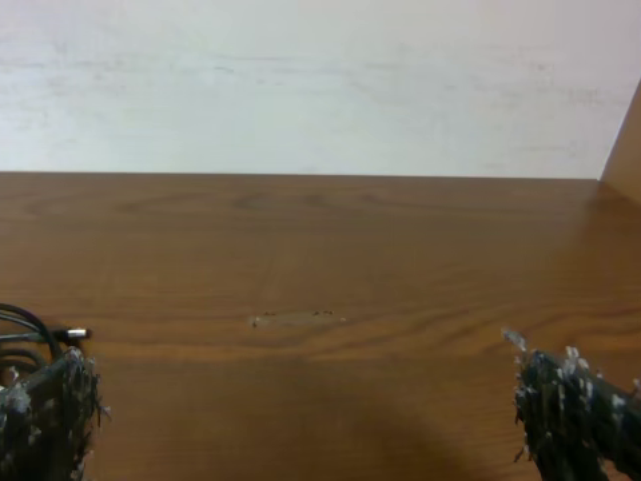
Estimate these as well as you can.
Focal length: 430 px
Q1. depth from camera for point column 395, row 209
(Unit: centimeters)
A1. 55.6 cm

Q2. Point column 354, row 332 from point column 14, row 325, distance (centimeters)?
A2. 27.1 cm

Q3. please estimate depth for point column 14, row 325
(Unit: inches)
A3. 12.8 in

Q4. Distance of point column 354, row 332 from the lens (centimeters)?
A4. 35.6 cm

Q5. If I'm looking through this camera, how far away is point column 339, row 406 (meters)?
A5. 0.293 m

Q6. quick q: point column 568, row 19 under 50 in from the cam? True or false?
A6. True

